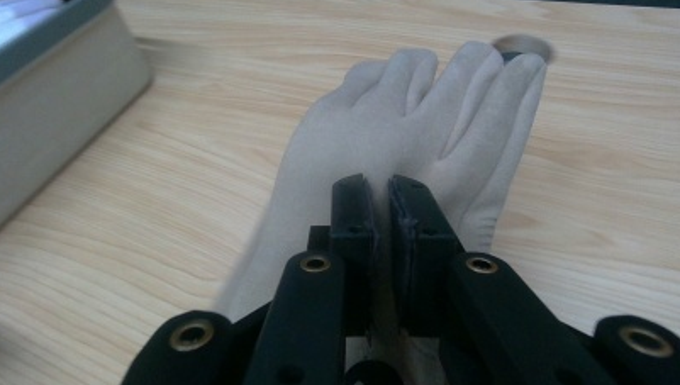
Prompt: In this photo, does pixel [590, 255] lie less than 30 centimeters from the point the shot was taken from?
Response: yep

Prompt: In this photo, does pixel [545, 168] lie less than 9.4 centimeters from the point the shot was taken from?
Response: nope

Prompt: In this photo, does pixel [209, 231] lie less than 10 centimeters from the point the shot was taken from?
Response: nope

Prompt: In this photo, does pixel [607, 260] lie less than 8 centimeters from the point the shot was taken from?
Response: nope

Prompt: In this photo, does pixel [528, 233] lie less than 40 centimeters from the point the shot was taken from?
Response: yep

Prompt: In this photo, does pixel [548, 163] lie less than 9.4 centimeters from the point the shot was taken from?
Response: nope

